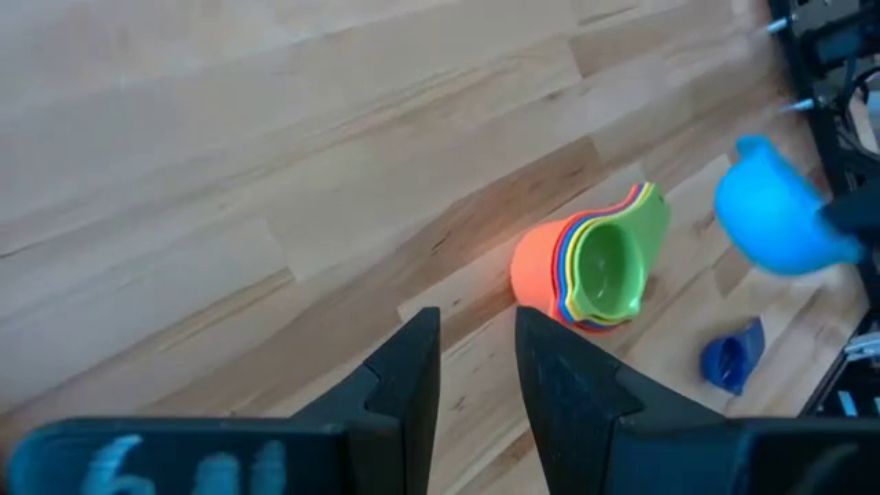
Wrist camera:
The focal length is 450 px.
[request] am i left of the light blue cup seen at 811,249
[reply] Yes.
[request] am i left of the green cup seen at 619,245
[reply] Yes.
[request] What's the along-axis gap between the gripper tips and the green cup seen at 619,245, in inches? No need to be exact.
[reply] 8 inches.
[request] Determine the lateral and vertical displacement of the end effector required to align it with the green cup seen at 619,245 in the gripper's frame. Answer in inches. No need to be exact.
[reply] Right: 4 inches / down: 2 inches.
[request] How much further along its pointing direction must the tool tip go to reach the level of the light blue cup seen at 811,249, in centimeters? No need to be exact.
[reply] 9 centimeters.
